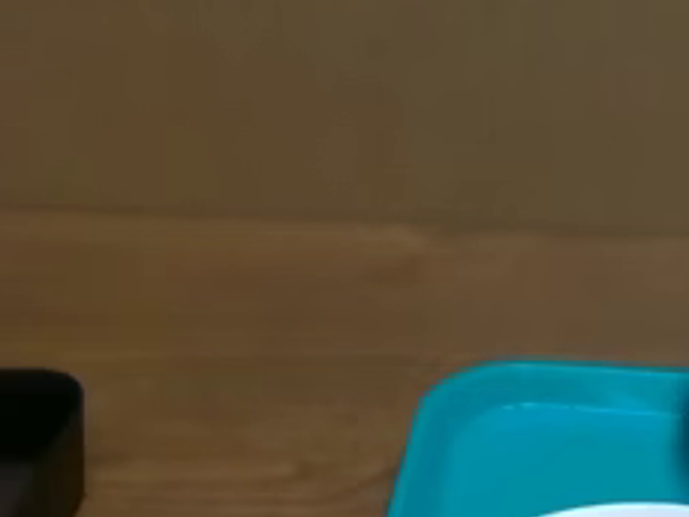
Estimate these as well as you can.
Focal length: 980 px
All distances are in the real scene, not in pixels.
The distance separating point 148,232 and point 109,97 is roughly 85 millimetres.
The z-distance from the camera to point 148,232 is 630 millimetres.
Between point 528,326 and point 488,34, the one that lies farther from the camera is point 488,34.
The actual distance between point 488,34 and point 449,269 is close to 139 millimetres.
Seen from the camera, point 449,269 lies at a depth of 568 millimetres.
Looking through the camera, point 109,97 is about 643 millimetres away.
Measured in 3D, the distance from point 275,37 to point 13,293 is 204 millimetres.
